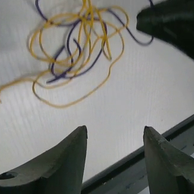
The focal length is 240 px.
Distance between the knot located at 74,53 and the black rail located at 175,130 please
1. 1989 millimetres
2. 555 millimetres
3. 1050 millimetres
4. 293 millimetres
4.

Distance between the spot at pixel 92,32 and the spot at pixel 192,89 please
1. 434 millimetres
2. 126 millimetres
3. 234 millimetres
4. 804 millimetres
3.

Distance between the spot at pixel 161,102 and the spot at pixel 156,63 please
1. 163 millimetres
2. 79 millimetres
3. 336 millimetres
2.

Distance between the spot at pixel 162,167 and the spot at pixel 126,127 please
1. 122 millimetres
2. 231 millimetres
2.

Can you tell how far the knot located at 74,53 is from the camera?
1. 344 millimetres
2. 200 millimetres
2.

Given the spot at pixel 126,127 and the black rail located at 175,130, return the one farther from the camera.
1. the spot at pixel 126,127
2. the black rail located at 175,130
2.

